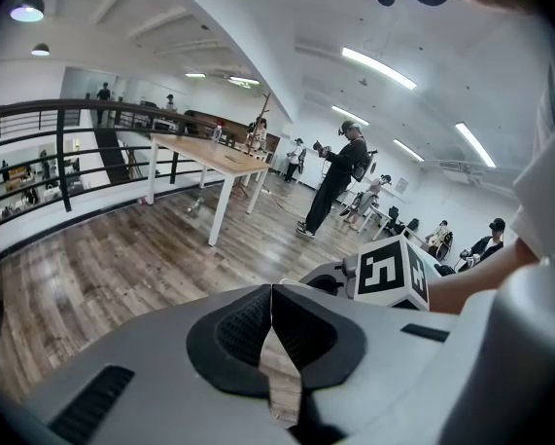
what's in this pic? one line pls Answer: A gripper's-eye view of a bright open room with wood-look flooring, a table by a railing and several people, one standing in dark clothes and holding up some gear.
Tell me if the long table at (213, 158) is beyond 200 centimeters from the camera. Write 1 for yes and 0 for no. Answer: 0
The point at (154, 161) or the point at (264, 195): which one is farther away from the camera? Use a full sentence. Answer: Measured from the camera, the farther of the point at (154, 161) and the point at (264, 195) is the point at (264, 195).
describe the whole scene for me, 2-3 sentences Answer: The view is a wide-angle shot from a gripper, with its dark jaw tips at the bottom and someone's arm on the right. Beyond it is a white-walled upper-level room with a wood-look floor, ceiling strip lights and a wooden-topped table next to a dark railing. A person in dark clothes and a cap stands in the middle, and more people are further back and off to the right.
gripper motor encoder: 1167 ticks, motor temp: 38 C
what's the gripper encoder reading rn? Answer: The gripper motor encoder reads 1167 ticks.
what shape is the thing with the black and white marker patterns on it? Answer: Like a cube or box.
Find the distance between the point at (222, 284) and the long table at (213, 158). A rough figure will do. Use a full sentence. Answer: Measured point to point, the point at (222, 284) and the long table at (213, 158) are 97 centimeters apart.
